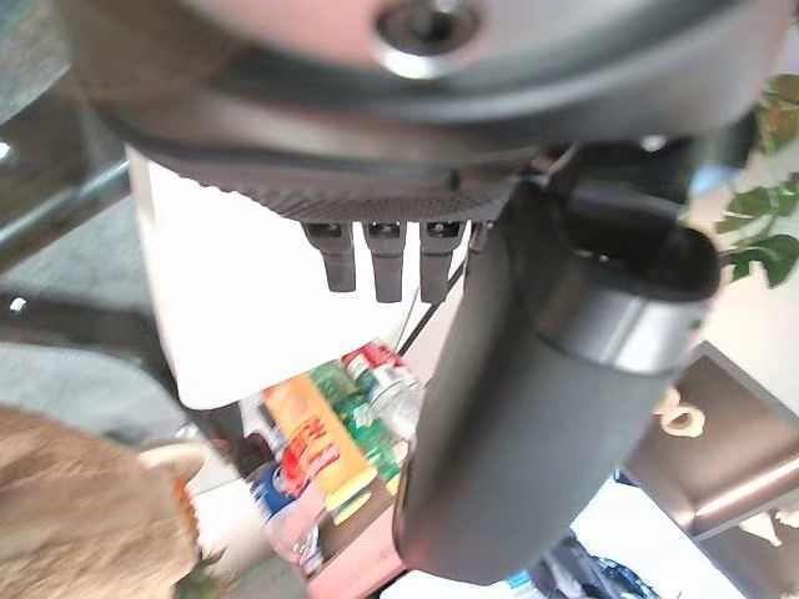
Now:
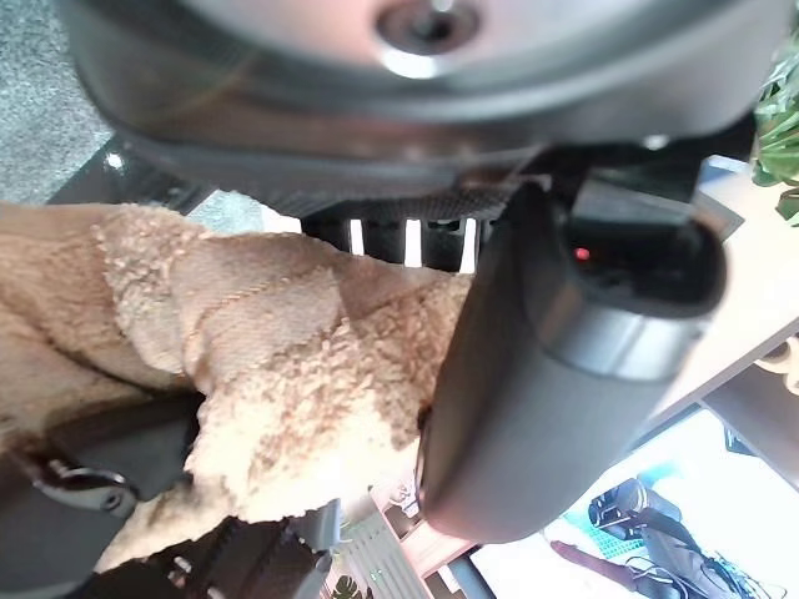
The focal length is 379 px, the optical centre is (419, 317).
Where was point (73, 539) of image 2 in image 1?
out of view
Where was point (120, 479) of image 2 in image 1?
out of view
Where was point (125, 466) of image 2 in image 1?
out of view
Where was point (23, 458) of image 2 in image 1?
out of view
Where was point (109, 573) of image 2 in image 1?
out of view
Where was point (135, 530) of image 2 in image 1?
out of view
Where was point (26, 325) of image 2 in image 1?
out of view
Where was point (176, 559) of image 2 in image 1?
out of view
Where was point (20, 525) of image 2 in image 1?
out of view
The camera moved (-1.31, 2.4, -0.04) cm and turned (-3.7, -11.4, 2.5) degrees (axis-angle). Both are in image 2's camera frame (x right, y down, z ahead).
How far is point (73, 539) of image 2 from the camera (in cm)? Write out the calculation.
Match in image 1: out of view, so can't triangulate
Estimated depth ≈ 9.0 cm
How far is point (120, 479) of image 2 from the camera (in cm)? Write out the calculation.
Match in image 1: out of view, so can't triangulate
Estimated depth ≈ 9.8 cm
